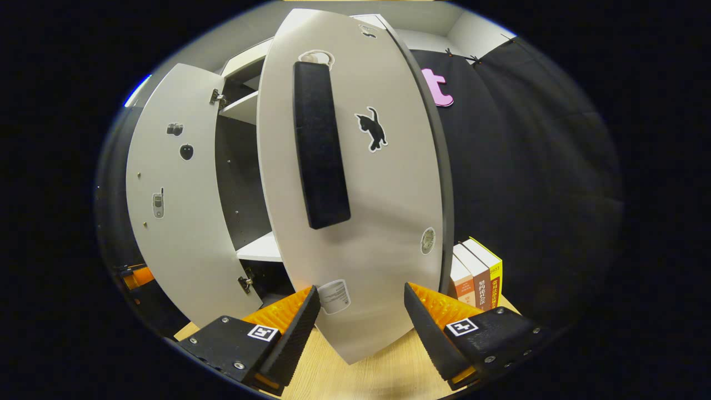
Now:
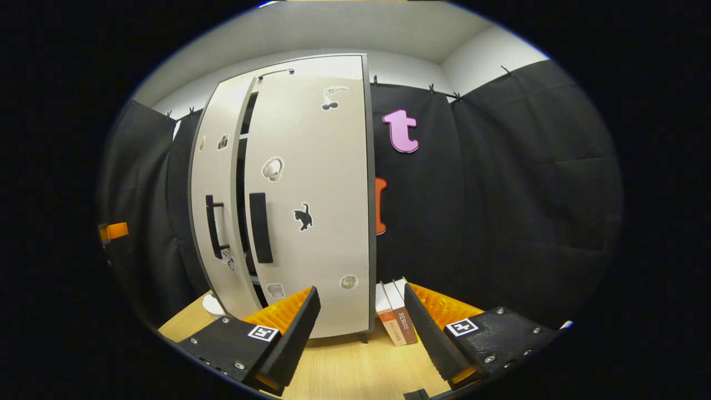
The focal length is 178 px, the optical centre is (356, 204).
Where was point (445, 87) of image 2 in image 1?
[459, 52]
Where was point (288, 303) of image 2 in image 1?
on the gripper
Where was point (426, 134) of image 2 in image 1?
[458, 90]
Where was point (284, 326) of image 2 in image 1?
on the gripper
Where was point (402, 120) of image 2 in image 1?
[431, 77]
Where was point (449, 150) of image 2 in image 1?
[483, 105]
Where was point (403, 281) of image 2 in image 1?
[473, 243]
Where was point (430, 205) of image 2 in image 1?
[477, 161]
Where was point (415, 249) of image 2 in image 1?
[468, 212]
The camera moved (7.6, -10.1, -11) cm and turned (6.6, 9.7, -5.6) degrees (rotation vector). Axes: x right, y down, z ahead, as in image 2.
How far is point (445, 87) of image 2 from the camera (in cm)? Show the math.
Same point in image 1: (459, 52)
Lens distortion: too large to triangulate
Estimated depth ≈ 122.3 cm
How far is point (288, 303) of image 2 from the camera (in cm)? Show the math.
Same point in image 1: it moves with the camera, so can't triangulate
Estimated depth ≈ 10.9 cm
